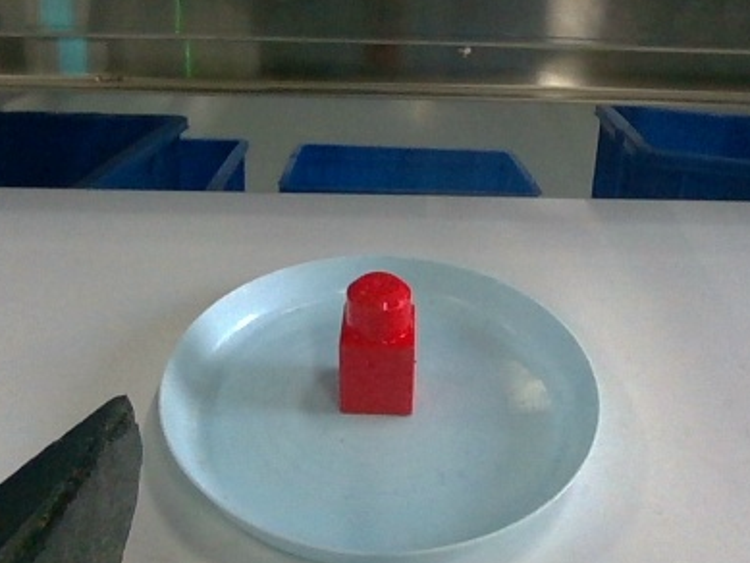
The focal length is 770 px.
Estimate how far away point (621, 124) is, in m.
0.852
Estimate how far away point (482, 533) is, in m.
0.286
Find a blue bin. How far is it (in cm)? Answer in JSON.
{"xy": [494, 178], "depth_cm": 131.6}
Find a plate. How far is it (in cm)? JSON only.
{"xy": [340, 488], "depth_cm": 30.1}
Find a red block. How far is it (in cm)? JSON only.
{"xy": [378, 322], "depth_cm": 31.4}
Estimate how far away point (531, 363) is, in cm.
36.5
